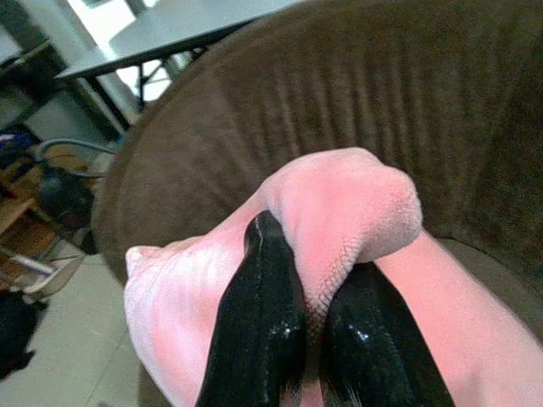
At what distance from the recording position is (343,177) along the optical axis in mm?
70

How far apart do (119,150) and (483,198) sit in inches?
22.78

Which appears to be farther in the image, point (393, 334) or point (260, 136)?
point (260, 136)

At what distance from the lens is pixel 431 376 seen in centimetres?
5.5

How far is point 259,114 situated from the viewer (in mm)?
569

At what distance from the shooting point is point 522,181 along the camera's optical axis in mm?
421

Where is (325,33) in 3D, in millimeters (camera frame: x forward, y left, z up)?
(508, -76, 252)

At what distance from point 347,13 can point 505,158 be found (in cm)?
29.3

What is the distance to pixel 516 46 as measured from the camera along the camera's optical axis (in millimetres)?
389

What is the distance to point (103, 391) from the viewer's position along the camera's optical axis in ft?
3.33

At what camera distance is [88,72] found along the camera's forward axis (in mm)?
898

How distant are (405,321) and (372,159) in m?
0.04

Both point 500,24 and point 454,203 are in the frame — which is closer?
point 500,24

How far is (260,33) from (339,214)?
0.57 meters

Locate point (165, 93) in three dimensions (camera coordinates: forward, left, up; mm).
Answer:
(603, 192, 193)

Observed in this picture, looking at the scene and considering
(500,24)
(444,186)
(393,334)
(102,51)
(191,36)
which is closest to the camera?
(393,334)

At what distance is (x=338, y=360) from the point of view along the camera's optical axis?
0.06 meters

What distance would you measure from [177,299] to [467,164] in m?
0.46

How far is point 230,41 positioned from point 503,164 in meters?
0.46

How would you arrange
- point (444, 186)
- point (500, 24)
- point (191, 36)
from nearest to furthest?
point (500, 24) → point (444, 186) → point (191, 36)

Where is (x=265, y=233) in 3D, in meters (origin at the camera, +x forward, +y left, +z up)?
(0.078, 0.002, -0.007)

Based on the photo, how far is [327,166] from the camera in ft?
0.27
